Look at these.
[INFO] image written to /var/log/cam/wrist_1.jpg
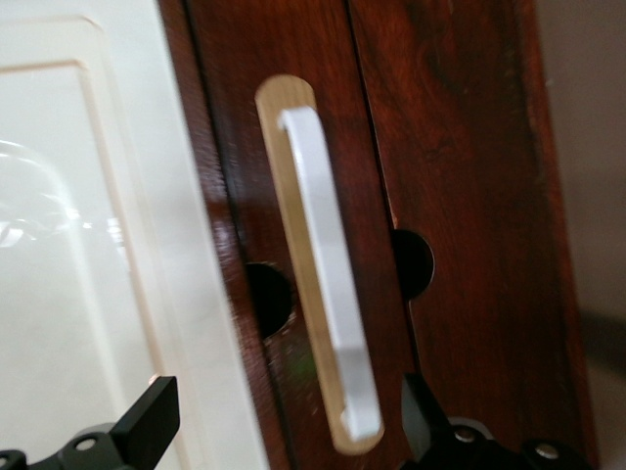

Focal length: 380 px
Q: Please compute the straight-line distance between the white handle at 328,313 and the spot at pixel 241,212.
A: about 69 mm
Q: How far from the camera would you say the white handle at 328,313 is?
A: about 180 mm
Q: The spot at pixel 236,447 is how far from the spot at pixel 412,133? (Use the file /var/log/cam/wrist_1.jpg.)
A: about 198 mm
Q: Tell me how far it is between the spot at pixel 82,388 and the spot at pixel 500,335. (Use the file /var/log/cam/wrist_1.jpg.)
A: about 234 mm
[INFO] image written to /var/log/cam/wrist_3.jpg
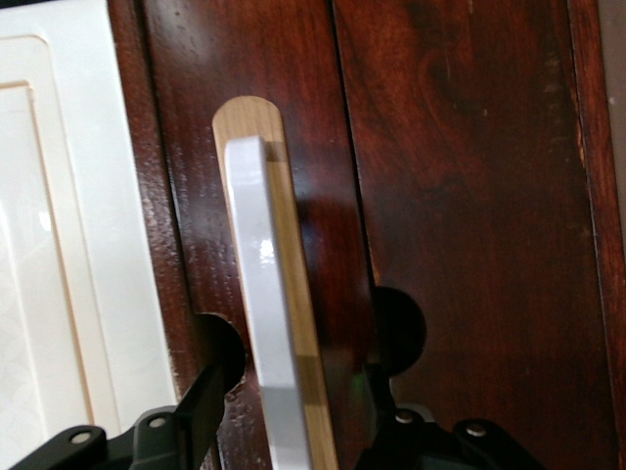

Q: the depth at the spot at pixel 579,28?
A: about 155 mm
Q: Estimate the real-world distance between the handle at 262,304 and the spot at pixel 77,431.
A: about 64 mm
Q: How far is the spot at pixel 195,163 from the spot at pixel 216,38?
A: about 54 mm
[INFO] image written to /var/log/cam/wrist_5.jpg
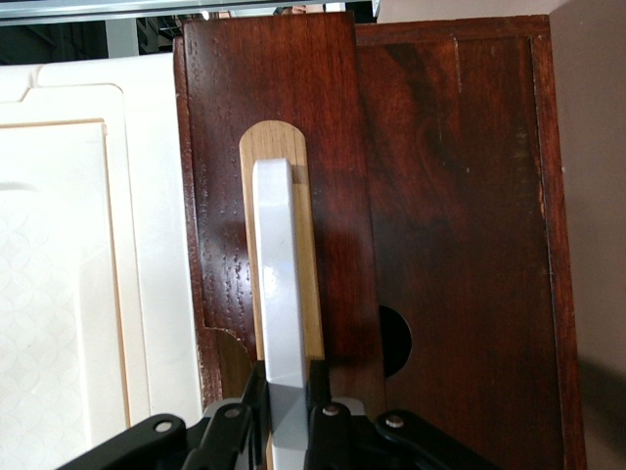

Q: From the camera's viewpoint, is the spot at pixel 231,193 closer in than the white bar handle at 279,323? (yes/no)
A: no
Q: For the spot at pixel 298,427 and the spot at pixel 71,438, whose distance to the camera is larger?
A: the spot at pixel 71,438
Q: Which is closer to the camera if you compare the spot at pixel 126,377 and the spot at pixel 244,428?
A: the spot at pixel 244,428
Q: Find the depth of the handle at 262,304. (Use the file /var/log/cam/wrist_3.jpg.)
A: about 138 mm
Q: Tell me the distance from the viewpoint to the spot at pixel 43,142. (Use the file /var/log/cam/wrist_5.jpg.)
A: about 208 mm
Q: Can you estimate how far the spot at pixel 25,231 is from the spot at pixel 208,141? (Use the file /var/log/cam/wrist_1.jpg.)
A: about 98 mm
